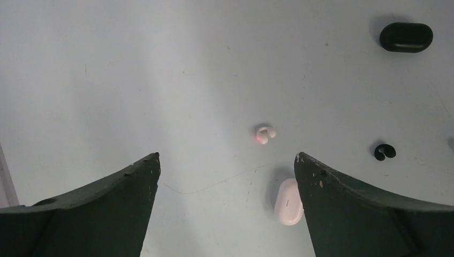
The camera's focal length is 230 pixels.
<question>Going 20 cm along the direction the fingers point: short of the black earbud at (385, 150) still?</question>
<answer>no</answer>
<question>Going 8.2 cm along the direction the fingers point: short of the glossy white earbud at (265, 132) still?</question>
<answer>yes</answer>
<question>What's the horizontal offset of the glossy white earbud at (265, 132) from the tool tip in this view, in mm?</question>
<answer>57 mm right</answer>
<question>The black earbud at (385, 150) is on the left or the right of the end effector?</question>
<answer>right</answer>
